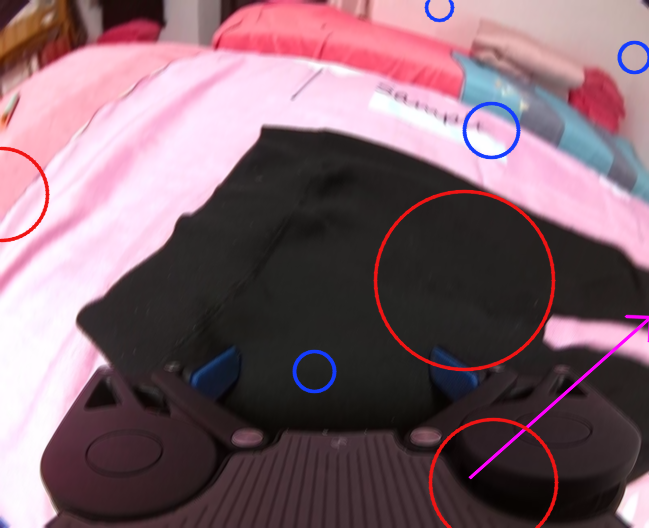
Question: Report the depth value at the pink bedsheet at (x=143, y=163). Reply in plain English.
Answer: Roughly 23.2 centimeters.

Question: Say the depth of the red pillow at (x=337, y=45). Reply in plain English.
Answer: About 67.8 centimeters.

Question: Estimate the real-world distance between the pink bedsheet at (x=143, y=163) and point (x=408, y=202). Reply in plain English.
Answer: approx 25.1 centimeters

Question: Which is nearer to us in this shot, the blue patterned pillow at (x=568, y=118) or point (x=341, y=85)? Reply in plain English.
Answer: That's point (x=341, y=85).

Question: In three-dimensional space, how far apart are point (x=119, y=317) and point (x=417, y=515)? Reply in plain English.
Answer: About 17.2 centimeters, straight-line.

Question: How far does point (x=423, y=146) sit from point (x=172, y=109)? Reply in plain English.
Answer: 28.9 centimeters

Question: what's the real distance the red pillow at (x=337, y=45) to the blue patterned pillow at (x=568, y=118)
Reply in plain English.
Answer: 80.5 centimeters

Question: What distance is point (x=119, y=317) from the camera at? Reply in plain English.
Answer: That's 13.9 centimeters.

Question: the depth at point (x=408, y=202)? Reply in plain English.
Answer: Close to 24.6 centimeters.

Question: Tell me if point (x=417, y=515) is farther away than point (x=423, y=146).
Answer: No

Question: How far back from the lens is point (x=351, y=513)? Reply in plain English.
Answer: Around 4.0 centimeters.

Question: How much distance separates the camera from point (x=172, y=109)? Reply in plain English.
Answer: It's 26.9 centimeters away.

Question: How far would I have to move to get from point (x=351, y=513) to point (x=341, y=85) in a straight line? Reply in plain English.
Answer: Estimated: 43.4 centimeters.

